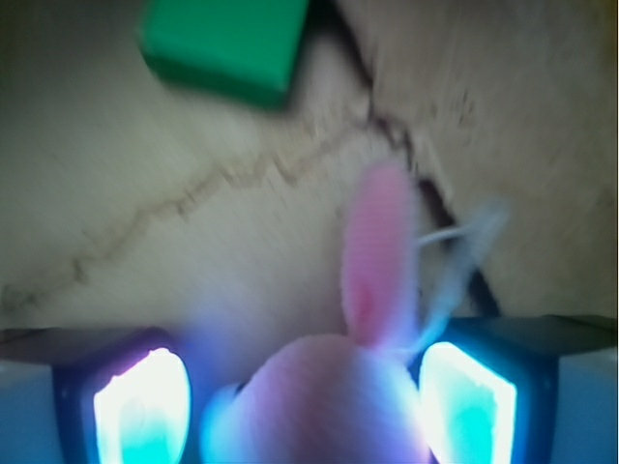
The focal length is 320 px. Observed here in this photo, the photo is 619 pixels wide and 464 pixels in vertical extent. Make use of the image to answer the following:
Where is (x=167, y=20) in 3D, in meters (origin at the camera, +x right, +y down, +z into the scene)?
(-0.030, -0.051, 0.072)

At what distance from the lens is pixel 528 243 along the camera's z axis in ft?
0.284

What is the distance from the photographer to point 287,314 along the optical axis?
0.267 feet

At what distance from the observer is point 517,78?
3.52 inches

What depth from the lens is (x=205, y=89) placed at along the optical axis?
0.084m

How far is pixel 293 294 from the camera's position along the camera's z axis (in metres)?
0.082

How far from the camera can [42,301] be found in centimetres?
7.7

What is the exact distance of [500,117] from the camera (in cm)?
8.9

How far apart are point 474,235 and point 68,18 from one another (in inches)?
5.21

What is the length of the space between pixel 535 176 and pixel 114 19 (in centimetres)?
13.0

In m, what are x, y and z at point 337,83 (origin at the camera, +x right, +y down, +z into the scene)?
(0.012, -0.043, 0.089)

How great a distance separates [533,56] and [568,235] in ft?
0.182

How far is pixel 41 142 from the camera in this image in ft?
0.264

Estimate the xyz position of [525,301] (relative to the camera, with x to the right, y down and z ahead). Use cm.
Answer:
(6.5, 1.8, 8.5)

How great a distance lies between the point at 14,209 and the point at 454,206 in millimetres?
118

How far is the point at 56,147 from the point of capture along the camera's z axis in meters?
0.081

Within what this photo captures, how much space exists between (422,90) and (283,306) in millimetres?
71
